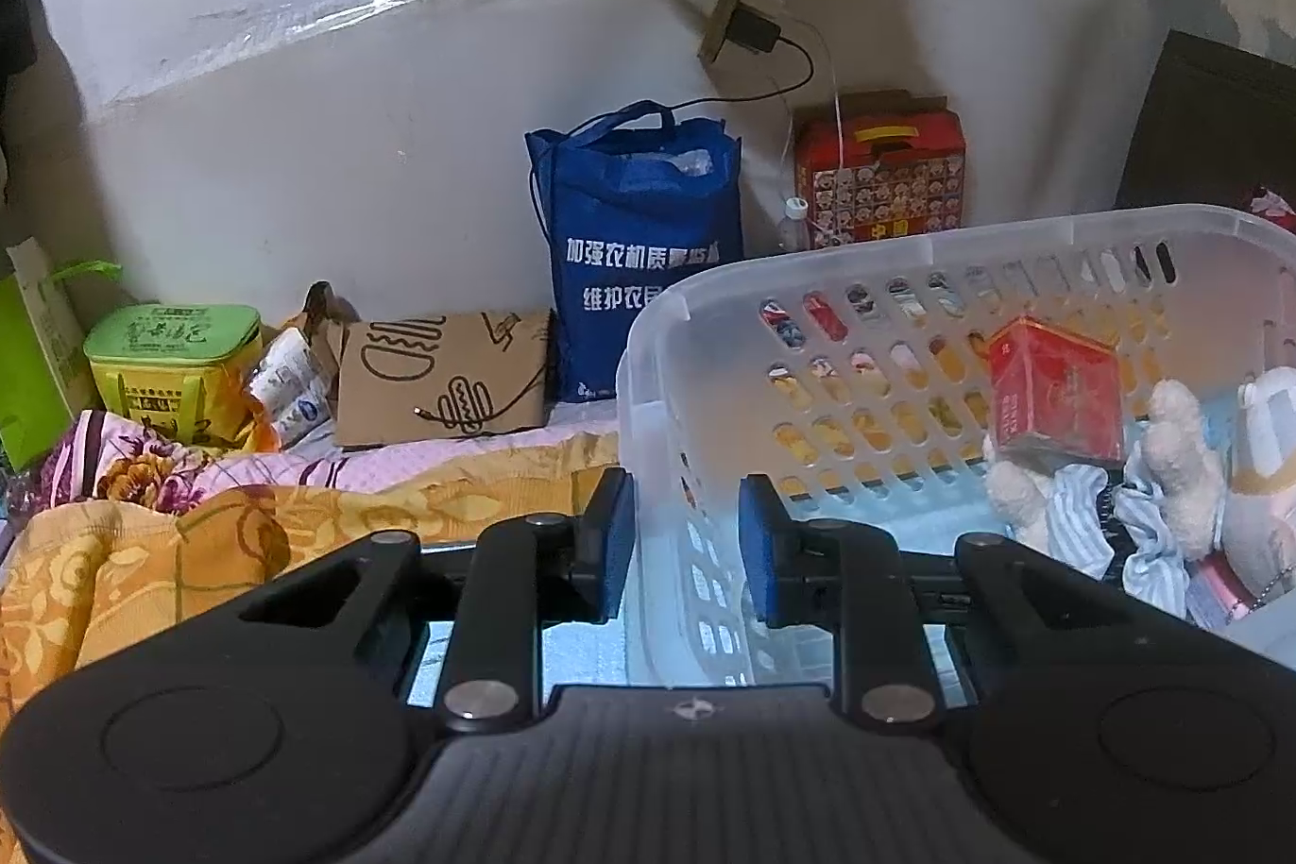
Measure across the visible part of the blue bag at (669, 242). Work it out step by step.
Physical span ≈ 24.0 cm
Opposite edges: (550, 259), (740, 233)
Apparent span = √((740 - 550)² + (259 - 233)²) = 192 px
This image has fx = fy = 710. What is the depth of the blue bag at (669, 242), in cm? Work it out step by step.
Depth = focal length · physical span / apparent span = 710 · 24.0 / 192 = 88.8 cm
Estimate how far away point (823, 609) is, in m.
0.096
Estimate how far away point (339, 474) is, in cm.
75.8
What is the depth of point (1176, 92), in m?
0.953
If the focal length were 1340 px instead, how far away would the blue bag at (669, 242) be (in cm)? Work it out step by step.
Depth = focal length · physical span / apparent span = 1340 · 24.0 / 192 = 167.5 cm
